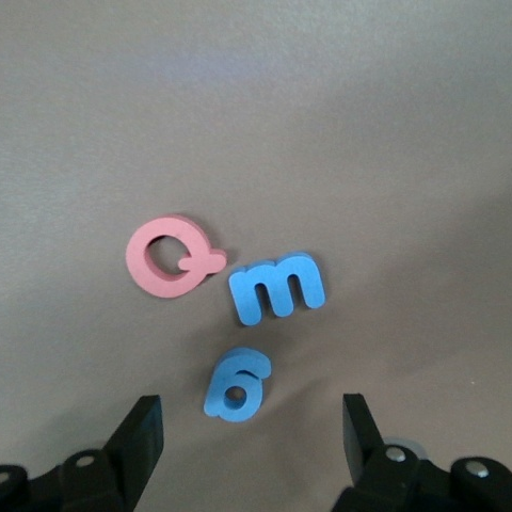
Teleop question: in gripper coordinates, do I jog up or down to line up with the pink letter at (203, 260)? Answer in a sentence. You'd move up.
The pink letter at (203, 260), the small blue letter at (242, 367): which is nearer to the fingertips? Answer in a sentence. The small blue letter is closer.
